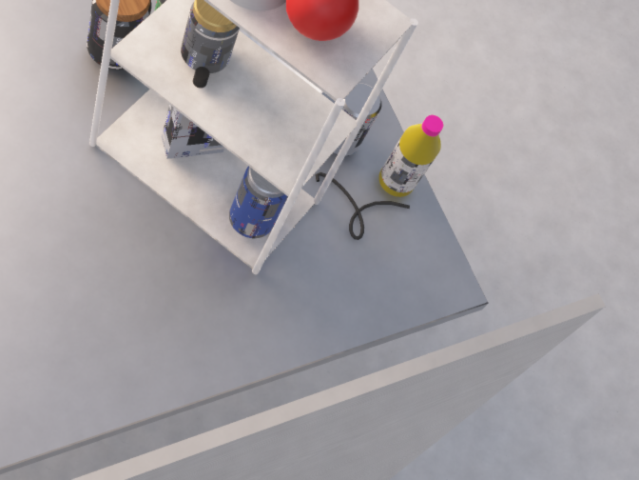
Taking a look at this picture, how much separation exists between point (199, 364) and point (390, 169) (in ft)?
1.436

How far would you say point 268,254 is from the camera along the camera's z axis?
1.691 m

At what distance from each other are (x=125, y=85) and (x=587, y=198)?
4.710 feet

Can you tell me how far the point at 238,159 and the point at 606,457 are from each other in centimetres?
123.7

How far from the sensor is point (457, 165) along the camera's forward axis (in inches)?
108.00

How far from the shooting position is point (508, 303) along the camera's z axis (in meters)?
2.608

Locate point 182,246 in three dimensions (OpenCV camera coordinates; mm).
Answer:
(-205, 9, 1666)

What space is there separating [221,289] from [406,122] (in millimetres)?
1220

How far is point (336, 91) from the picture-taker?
50.16 inches

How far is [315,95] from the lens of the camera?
5.095ft

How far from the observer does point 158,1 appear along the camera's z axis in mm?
1777

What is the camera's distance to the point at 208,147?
172.0 centimetres

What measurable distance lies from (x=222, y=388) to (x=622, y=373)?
1329 mm

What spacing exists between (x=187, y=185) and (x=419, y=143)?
359 mm

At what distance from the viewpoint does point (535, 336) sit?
1496 millimetres

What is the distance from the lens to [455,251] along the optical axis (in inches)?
70.28

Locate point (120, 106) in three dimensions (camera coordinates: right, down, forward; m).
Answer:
(-0.310, -0.208, 1.744)

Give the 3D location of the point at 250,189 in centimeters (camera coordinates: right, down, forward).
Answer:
(-9.8, -7.2, 158.4)
